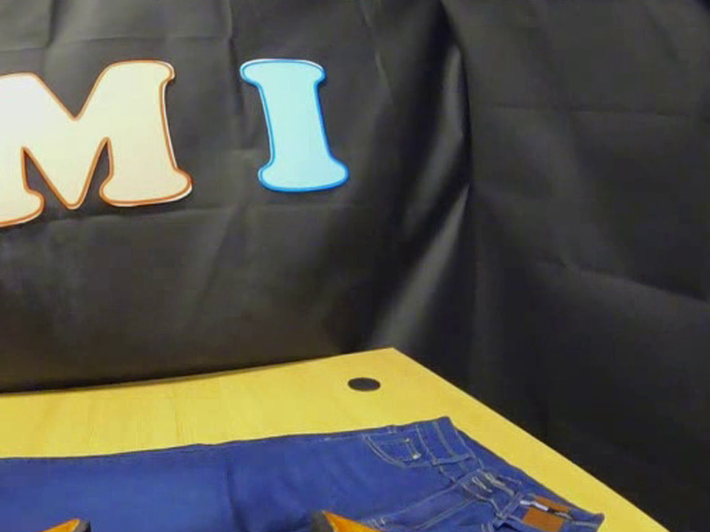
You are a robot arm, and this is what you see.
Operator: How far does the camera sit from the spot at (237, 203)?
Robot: 0.681 m
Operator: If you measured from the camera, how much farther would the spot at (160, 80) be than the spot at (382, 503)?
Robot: 0.234 m
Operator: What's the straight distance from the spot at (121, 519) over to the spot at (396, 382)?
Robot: 0.483 m
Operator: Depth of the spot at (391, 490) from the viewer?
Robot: 0.401 m
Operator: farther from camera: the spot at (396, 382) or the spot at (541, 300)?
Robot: the spot at (541, 300)
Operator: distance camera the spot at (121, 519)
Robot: 0.302 m
